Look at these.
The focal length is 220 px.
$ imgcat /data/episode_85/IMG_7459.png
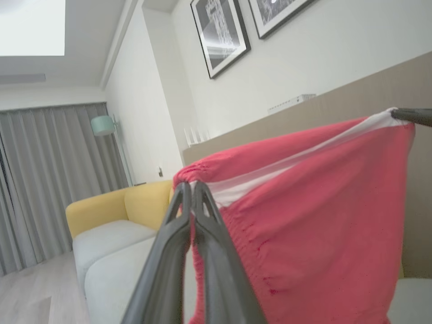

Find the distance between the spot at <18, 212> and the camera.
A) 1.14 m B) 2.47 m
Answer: B
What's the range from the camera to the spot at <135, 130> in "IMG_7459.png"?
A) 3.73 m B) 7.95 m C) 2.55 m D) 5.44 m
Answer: C
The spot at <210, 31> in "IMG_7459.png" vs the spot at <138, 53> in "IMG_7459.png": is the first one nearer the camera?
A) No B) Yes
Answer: B
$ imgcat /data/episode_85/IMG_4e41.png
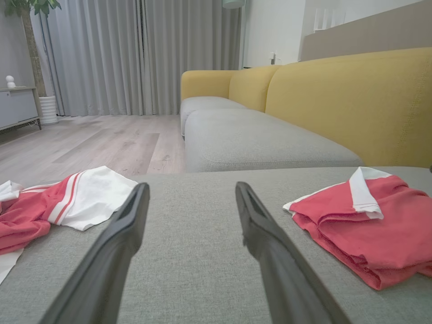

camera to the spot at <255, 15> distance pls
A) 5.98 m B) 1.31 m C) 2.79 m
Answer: C
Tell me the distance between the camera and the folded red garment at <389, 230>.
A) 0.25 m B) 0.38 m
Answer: A
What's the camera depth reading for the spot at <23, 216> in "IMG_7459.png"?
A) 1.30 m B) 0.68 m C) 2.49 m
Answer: C
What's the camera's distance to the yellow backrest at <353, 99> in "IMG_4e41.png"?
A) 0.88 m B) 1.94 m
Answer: A
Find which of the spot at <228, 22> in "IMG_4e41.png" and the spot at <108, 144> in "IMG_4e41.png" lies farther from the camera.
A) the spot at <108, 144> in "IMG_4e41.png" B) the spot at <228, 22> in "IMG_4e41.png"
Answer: B
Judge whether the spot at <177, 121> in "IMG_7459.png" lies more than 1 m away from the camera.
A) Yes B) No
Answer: A
